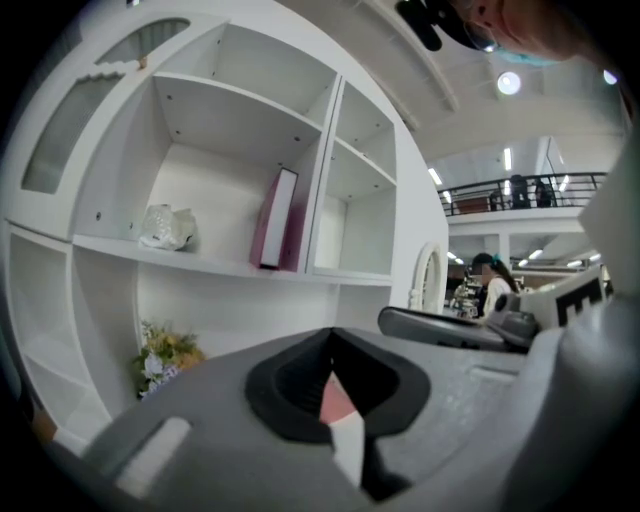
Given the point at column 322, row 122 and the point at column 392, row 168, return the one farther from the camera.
The point at column 392, row 168 sits farther back.
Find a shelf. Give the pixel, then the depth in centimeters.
column 201, row 262, 17cm
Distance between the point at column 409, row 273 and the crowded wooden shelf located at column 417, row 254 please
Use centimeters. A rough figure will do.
The camera can't see the crowded wooden shelf from here.
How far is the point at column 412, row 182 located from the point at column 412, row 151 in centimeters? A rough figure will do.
approx 38cm
